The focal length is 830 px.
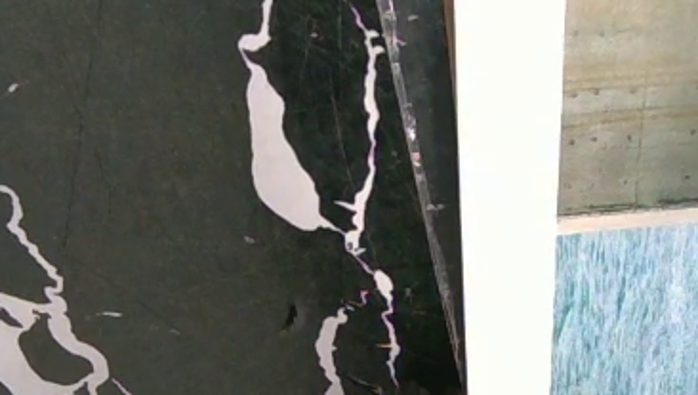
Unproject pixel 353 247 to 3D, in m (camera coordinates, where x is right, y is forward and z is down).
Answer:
(0.001, 0.130, 0.008)

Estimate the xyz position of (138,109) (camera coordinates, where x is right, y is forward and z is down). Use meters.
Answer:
(-0.029, 0.120, -0.012)

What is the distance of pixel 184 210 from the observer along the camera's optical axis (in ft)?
0.419

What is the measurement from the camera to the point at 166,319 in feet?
0.453

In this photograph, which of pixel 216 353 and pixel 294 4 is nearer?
pixel 294 4

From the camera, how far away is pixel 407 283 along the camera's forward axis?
0.133 m

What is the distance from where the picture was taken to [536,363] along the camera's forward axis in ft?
0.446

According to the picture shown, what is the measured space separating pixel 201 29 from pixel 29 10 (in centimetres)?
2.2

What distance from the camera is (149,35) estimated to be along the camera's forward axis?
0.115 m

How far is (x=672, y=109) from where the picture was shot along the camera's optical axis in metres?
0.115

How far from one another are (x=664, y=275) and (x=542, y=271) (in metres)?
0.020

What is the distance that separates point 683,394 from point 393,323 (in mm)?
54

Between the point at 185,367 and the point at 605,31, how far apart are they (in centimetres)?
8.7

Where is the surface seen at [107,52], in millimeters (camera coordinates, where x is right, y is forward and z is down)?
(-32, 116, -19)

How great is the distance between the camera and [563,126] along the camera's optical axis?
11.7 centimetres

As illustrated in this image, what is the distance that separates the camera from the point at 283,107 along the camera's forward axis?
0.119 metres

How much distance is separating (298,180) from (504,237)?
0.032 m

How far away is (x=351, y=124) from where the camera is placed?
0.120m

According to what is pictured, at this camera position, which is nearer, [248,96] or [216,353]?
[248,96]

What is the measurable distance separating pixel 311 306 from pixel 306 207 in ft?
0.061
